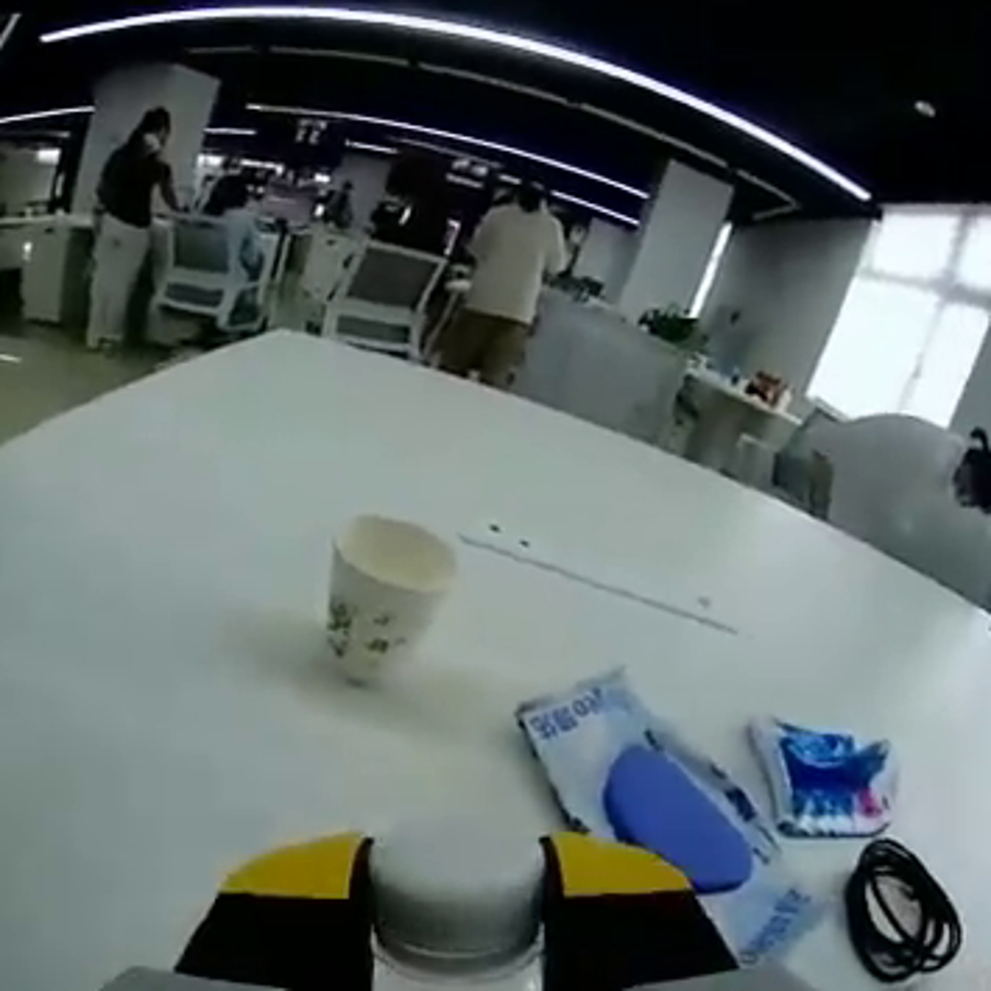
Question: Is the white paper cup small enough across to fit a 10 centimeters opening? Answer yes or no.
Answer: yes

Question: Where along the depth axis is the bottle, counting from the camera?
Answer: 8.8 centimeters

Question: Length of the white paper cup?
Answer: 9.4 centimeters

